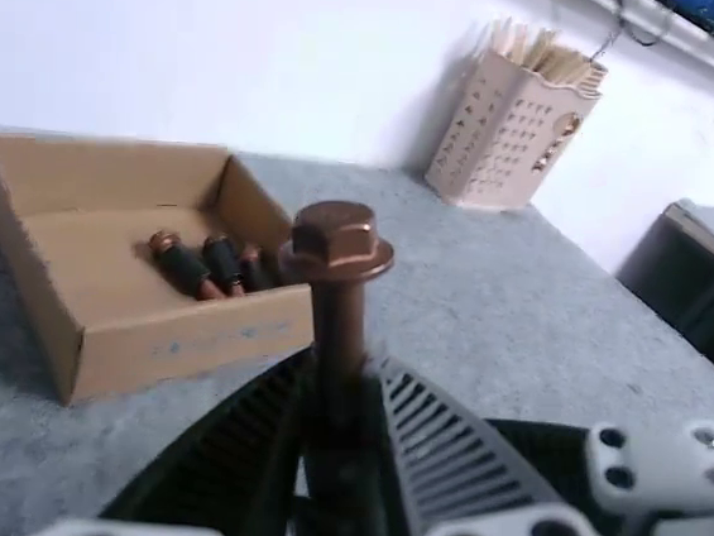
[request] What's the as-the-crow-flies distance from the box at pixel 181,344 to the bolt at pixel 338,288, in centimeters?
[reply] 20.3
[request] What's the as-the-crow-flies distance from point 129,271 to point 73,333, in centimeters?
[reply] 11.2
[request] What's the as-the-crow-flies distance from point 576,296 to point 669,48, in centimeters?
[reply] 40.6
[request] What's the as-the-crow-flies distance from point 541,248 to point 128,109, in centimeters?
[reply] 44.6
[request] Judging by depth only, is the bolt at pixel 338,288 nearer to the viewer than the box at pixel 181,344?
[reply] yes
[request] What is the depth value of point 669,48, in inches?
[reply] 29.6
